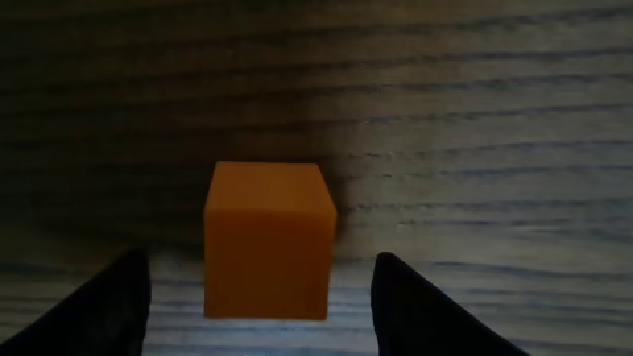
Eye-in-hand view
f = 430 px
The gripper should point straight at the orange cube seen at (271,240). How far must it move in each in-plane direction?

Jog 0.3 centimeters to the right and 1.7 centimeters up.

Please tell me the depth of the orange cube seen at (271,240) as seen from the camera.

Roughly 8.3 centimeters.

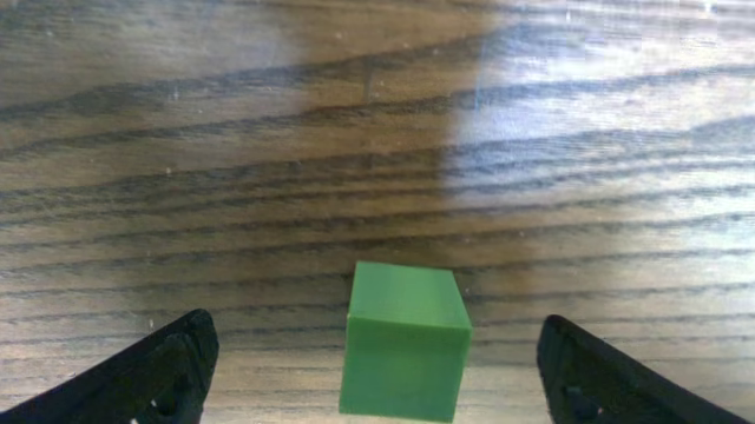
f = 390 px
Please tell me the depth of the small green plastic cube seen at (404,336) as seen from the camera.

Roughly 8.1 centimeters.

